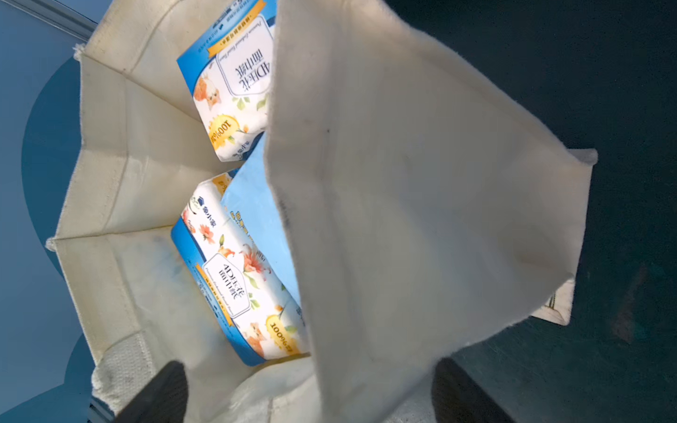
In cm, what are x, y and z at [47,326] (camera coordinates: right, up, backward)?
(-57.6, -21.3, -55.8)

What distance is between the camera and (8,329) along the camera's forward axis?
1.668 feet

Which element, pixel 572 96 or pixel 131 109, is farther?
pixel 572 96

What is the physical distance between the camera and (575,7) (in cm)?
32.1

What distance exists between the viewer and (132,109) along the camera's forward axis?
0.23m

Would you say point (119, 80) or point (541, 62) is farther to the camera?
point (541, 62)

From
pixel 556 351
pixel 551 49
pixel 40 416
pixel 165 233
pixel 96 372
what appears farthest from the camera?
pixel 40 416

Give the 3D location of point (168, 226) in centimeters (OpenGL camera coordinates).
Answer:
(-15.8, -1.3, -27.4)

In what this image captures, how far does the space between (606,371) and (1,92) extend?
2.970 ft

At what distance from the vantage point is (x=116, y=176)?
0.22m

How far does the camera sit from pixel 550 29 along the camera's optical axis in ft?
1.08

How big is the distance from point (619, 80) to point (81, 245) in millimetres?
458

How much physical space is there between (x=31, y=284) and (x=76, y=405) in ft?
0.85

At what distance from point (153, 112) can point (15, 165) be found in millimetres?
530

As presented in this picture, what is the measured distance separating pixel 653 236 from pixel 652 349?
0.263 ft

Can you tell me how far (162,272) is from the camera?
0.25 m

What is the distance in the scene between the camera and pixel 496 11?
0.35 meters

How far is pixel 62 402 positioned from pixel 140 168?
0.67 metres

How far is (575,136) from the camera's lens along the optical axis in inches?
12.13

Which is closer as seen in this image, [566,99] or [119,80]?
[119,80]

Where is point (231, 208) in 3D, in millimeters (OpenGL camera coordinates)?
(-75, 2, -210)

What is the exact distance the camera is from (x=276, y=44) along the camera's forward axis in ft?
0.31

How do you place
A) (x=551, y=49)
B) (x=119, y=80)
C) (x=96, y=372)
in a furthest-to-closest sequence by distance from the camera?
(x=551, y=49)
(x=119, y=80)
(x=96, y=372)
